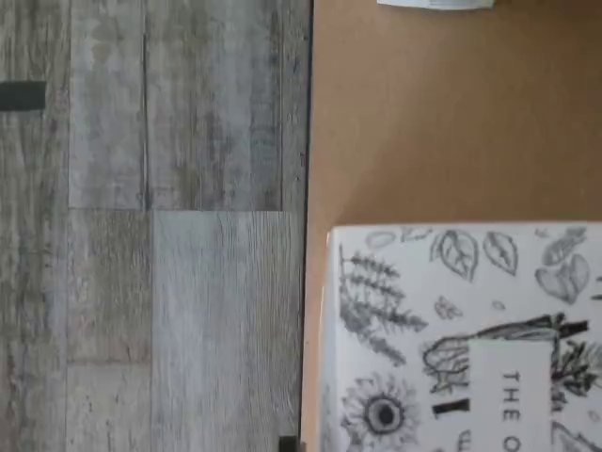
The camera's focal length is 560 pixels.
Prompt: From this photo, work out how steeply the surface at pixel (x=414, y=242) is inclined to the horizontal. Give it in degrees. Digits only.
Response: 8

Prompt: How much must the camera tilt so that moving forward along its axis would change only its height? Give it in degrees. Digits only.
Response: 2

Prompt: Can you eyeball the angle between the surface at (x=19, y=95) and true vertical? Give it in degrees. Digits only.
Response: 89

